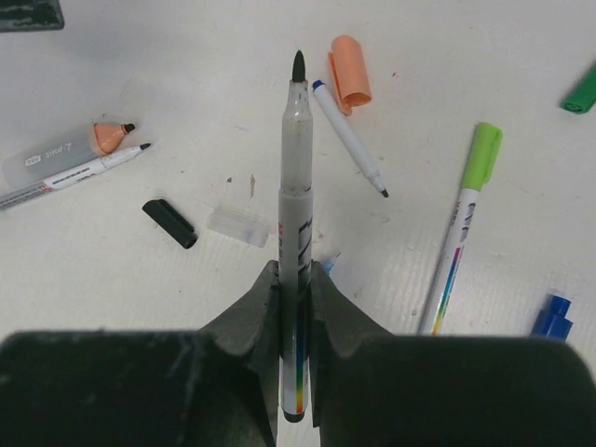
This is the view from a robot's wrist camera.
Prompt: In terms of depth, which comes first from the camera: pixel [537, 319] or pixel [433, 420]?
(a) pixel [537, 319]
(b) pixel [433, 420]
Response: (b)

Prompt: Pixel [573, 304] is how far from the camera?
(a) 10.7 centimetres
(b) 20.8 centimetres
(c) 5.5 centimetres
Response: (b)

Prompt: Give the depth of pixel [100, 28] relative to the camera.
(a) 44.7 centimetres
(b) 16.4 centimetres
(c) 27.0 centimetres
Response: (c)

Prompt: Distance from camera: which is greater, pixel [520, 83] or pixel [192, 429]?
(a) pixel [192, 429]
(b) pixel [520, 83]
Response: (b)

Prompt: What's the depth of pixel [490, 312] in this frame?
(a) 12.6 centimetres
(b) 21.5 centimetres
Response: (b)

